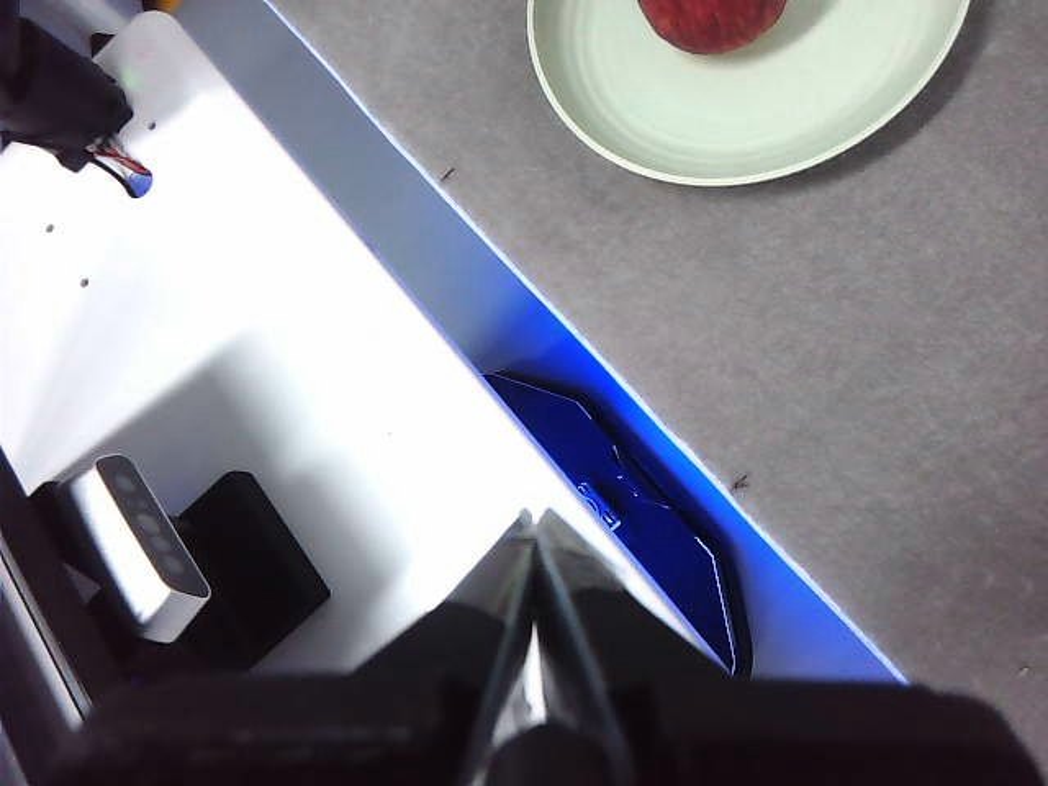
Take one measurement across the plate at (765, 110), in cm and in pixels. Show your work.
Real size ~ 16.7 cm
Opposite edges: (546, 93), (917, 93)
Size in pixels = 917 - 546 = 371 px
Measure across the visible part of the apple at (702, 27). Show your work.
Real size ~ 5.3 cm
Opposite edges: (652, 27), (770, 27)
Size in pixels = 770 - 652 = 118 px
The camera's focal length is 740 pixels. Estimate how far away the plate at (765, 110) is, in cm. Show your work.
Distance from the camera = focal length * real size / size in pixels = 740 * 16.7 / 371 = 33.3 cm
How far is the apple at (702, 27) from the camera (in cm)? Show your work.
Distance from the camera = focal length * real size / size in pixels = 740 * 5.3 / 118 = 33.2 cm
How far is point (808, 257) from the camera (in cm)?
33.5
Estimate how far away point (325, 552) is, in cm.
37.6
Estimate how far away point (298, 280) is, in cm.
40.3
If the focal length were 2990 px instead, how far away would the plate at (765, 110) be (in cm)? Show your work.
Distance from the camera = focal length * real size / size in pixels = 2990 * 16.7 / 371 = 134.6 cm
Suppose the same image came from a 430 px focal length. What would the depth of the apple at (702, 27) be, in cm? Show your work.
Distance from the camera = focal length * real size / size in pixels = 430 * 5.3 / 118 = 19.3 cm
